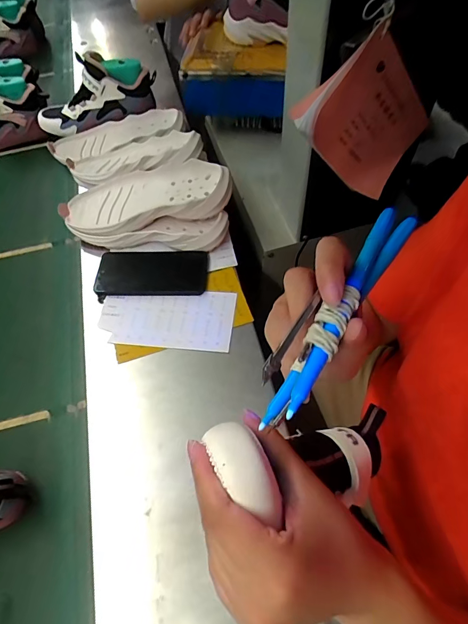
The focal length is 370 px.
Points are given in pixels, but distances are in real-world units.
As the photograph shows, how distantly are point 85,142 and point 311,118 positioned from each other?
0.478 meters

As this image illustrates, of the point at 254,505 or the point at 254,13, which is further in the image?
the point at 254,13

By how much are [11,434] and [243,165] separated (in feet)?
2.015

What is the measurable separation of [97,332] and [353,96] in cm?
43.9

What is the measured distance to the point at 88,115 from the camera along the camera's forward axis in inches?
27.34

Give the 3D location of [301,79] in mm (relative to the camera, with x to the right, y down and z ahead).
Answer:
(124, -428, 679)

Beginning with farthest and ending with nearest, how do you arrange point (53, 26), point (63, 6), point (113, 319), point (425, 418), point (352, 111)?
point (63, 6) > point (53, 26) > point (113, 319) > point (352, 111) > point (425, 418)

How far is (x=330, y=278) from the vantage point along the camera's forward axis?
7.87 inches

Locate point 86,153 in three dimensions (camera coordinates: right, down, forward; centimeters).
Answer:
(-27.5, -29.4, 68.7)

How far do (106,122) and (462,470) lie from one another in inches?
30.48

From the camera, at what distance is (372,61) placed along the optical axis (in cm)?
39.9

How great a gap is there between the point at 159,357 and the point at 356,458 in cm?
28.5

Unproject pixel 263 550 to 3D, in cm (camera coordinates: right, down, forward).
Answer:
(1.4, 11.4, 17.7)

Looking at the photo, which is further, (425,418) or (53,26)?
(53,26)

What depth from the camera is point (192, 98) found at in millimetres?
803

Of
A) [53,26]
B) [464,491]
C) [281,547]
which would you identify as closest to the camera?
[281,547]

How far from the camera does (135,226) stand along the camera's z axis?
567 millimetres

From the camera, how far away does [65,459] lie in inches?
18.45

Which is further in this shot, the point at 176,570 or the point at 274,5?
the point at 274,5

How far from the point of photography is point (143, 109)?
70.1cm

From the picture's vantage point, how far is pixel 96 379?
49.9 cm

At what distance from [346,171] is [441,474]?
36.2 centimetres

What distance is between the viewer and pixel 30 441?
0.478 m
